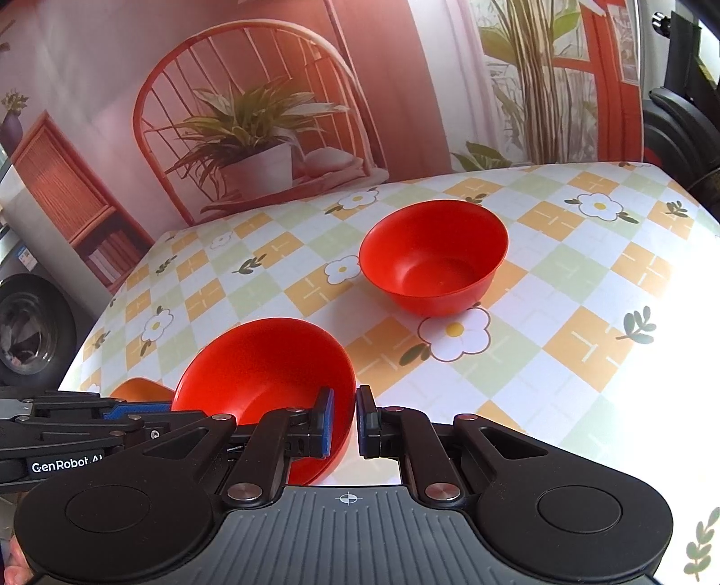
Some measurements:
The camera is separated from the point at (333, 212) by 434 millimeters.
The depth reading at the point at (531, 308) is 236 millimeters.
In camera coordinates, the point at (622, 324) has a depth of 193 millimeters.
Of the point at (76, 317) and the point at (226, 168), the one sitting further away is the point at (76, 317).
